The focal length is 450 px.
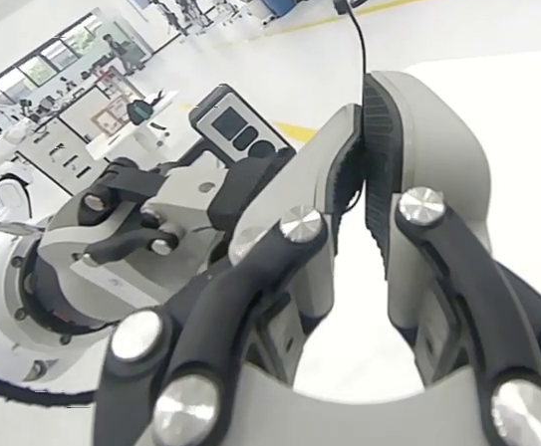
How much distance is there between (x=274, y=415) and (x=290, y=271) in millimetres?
24

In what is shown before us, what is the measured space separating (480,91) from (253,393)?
603 millimetres

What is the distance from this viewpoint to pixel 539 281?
0.349 meters

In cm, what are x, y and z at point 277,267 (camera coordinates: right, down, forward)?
(0.2, 0.7, 8.8)

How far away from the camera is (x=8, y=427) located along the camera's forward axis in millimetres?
2487

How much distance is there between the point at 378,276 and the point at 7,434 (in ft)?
7.910

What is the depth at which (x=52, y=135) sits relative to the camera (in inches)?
127.18

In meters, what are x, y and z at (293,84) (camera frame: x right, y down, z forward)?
(0.168, -1.026, 3.172)

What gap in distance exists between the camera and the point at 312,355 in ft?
1.575

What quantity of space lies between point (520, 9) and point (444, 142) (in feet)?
7.812

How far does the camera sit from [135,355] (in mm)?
81

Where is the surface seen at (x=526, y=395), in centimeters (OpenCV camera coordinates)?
(3.6, 2.3, 6.4)

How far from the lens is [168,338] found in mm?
83

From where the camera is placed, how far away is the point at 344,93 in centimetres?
252.5

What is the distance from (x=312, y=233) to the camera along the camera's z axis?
0.091 m

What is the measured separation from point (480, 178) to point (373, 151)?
2.9cm

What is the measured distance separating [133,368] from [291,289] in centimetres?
2.7

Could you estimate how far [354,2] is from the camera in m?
3.742
